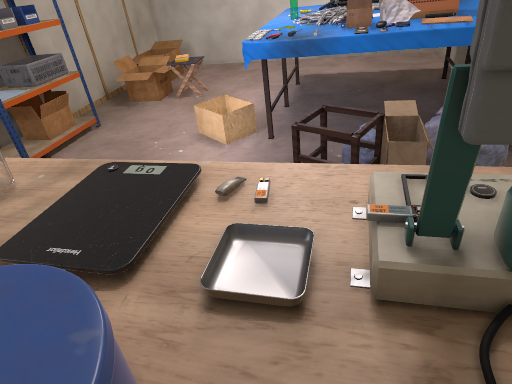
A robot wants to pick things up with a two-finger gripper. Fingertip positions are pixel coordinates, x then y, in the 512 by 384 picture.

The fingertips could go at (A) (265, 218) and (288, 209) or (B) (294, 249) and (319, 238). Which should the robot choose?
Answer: B

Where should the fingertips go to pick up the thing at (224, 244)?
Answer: [[205, 260], [233, 263]]

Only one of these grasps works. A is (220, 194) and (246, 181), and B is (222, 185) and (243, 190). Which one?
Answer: B

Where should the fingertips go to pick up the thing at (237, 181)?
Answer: [[213, 185], [250, 193]]

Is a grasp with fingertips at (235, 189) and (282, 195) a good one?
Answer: No

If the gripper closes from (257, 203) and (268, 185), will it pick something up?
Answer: No

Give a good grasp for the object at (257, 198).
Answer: [[248, 192], [278, 192]]

